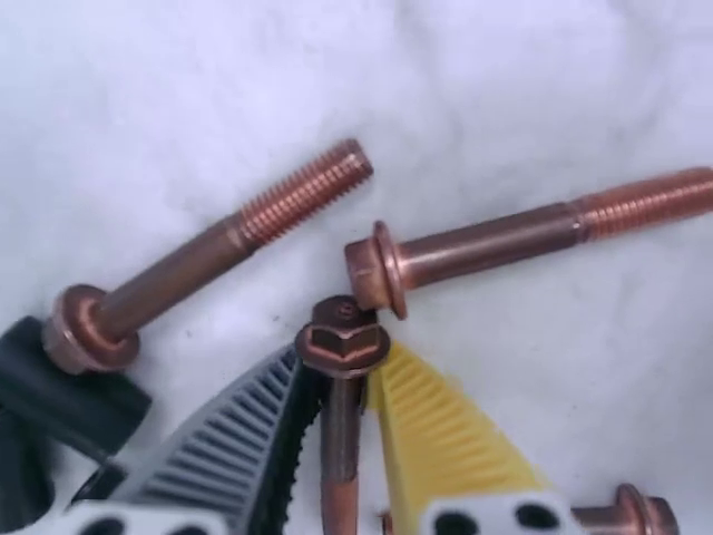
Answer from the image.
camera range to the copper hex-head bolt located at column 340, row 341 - 10.9 centimetres
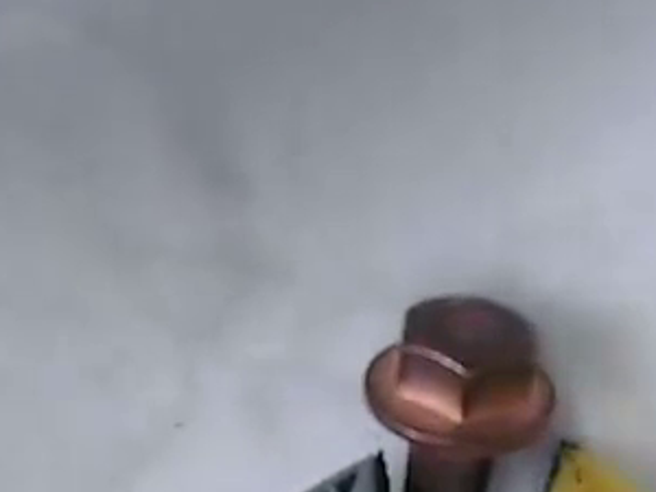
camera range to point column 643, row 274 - 11.5 centimetres
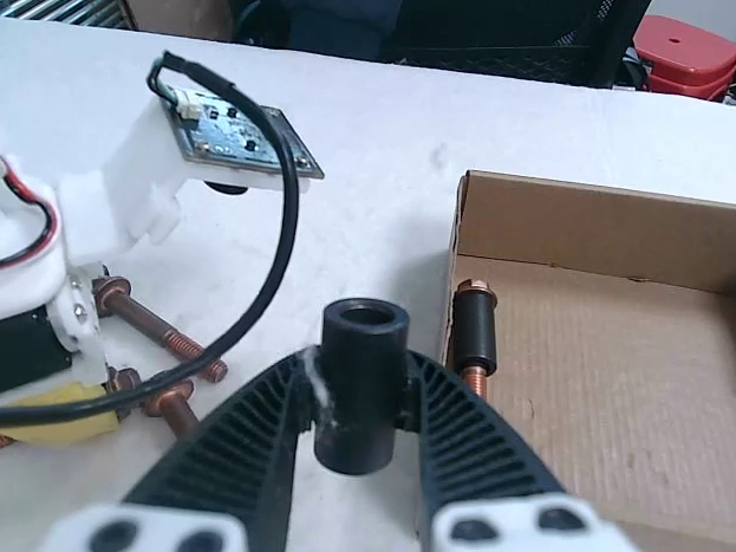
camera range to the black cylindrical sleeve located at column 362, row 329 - 11.4 centimetres
